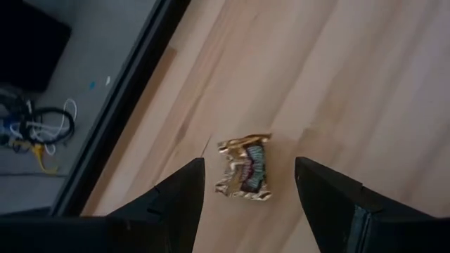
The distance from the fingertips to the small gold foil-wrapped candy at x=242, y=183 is 44mm.
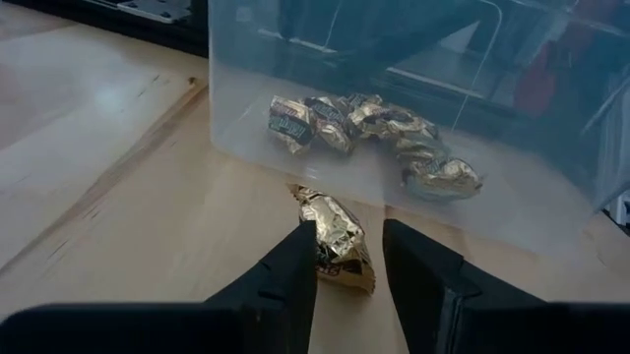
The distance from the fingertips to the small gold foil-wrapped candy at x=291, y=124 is 101mm.
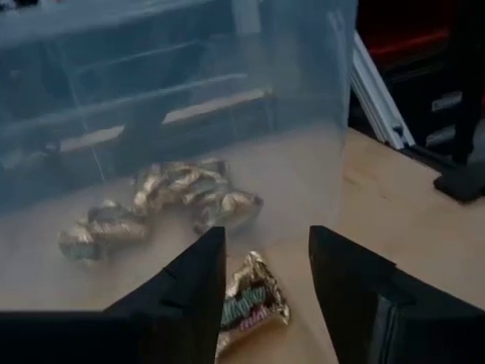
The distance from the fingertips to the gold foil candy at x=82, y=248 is 147mm.
